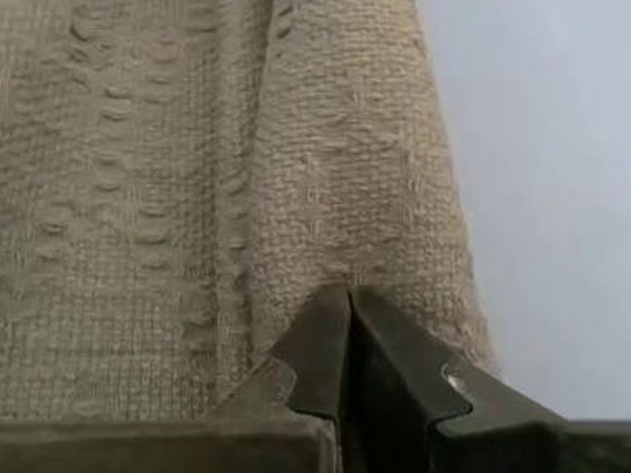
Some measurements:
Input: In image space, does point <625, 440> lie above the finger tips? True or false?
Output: False.
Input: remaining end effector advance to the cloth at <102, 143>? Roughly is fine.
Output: About 2cm.
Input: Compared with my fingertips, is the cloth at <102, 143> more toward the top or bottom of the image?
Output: Top.
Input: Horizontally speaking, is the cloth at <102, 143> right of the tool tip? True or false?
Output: False.
